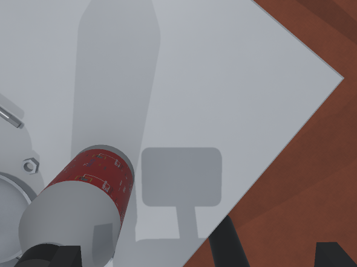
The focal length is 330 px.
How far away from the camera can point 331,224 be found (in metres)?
1.122

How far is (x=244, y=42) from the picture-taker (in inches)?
11.07

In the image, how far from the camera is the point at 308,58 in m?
0.286

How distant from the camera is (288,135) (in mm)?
300

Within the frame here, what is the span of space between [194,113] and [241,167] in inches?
2.67

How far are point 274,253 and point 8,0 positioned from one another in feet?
3.668

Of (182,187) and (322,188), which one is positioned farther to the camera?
(322,188)

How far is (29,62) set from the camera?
0.279 m

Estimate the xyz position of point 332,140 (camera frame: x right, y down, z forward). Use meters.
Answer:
(0.494, 0.020, 1.057)

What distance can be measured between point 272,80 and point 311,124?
2.713 ft

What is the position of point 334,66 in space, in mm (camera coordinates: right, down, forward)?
(475, -206, 1007)

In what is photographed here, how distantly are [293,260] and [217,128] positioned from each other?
3.370 feet

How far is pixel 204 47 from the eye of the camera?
0.922 ft

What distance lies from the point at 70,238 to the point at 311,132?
3.287 feet

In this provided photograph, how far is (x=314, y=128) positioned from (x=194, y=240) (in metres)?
0.845

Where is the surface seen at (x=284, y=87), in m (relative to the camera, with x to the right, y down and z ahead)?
(0.094, -0.041, 0.291)

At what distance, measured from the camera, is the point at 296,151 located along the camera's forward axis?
3.485 ft

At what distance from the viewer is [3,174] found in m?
0.300

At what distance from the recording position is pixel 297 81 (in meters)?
0.290
